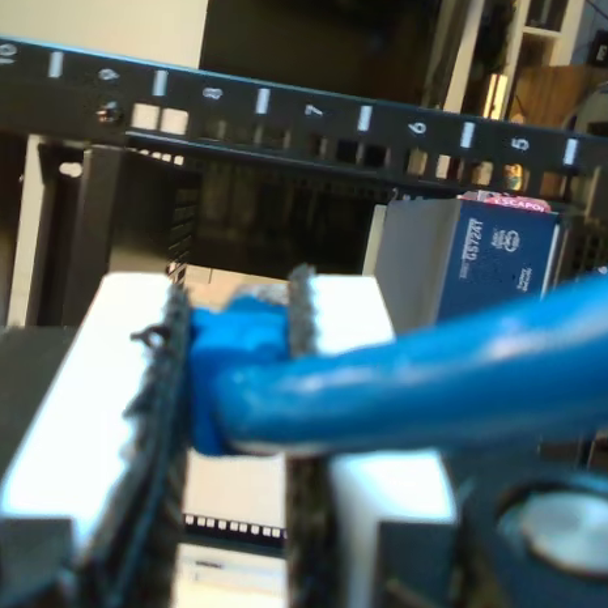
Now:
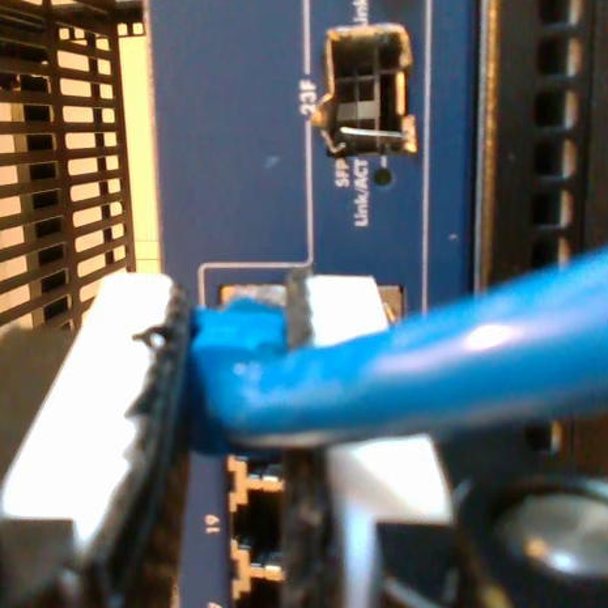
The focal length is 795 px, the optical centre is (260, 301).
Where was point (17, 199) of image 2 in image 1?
hidden
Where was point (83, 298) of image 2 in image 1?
hidden
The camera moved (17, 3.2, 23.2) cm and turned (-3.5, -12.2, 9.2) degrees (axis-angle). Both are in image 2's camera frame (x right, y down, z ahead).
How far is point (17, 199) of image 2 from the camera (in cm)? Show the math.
Same point in image 1: hidden, so can't triangulate
Depth ≈ 38.8 cm
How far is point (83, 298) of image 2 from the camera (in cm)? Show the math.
Same point in image 1: hidden, so can't triangulate
Depth ≈ 47.1 cm
